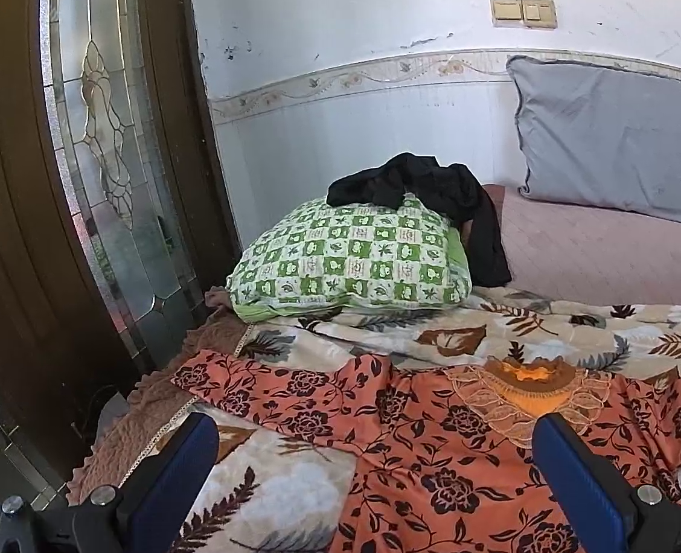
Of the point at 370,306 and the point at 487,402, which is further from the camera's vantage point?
the point at 370,306

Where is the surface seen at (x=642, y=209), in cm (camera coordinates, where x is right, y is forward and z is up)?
(70.0, 65.0, 18.0)

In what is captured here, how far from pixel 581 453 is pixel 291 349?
0.680 meters

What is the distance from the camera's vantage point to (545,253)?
709mm

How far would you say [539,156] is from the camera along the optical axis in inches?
29.66

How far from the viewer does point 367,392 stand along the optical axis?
53.0 cm

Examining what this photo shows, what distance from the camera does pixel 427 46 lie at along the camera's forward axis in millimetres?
869

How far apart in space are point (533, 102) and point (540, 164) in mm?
155

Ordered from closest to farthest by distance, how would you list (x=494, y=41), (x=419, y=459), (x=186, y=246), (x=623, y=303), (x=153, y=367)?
1. (x=419, y=459)
2. (x=623, y=303)
3. (x=494, y=41)
4. (x=153, y=367)
5. (x=186, y=246)

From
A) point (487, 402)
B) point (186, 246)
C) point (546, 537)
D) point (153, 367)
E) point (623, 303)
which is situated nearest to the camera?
point (546, 537)

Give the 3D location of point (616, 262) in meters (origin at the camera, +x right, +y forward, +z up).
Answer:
(0.585, 0.634, 0.044)

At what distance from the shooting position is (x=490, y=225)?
771 millimetres

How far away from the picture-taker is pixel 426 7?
0.815 m

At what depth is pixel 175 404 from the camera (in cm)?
61.2

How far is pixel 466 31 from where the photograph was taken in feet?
2.638

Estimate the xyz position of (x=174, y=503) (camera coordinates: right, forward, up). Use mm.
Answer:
(-45, 77, -58)

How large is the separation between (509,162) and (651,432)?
0.779 m

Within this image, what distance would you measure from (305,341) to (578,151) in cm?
75.4

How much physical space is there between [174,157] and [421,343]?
96.4 cm

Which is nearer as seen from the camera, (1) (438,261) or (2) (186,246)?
(1) (438,261)

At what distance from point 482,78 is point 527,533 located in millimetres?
1006

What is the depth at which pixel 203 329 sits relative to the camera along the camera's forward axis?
2.631 feet

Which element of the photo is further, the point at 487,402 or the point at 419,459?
the point at 487,402
